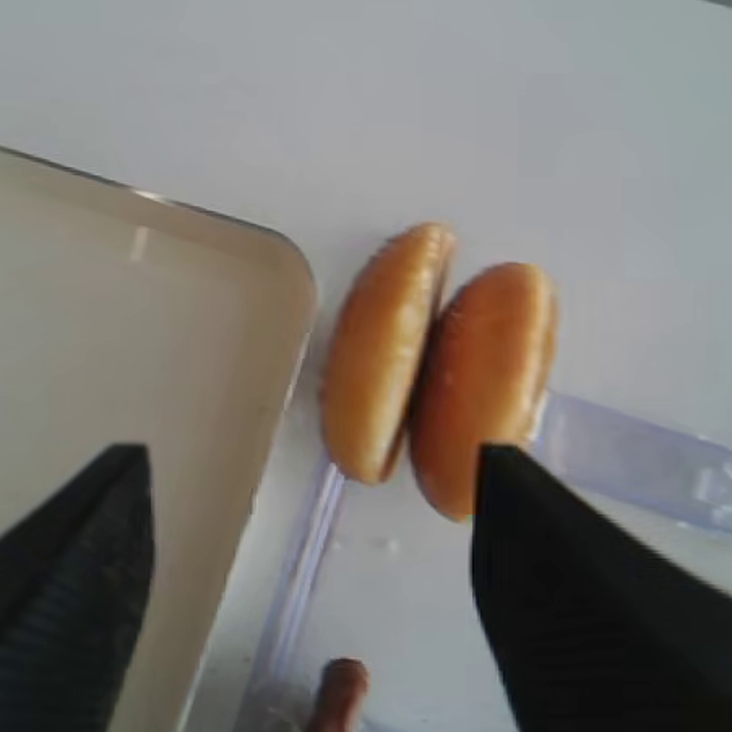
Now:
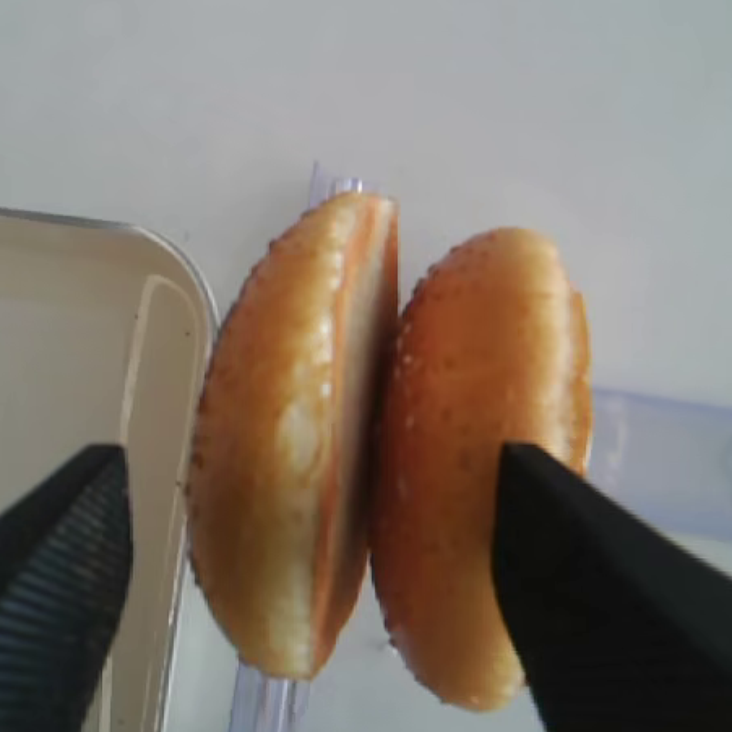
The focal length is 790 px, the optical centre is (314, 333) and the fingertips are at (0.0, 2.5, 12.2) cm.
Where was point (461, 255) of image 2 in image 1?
[486, 276]
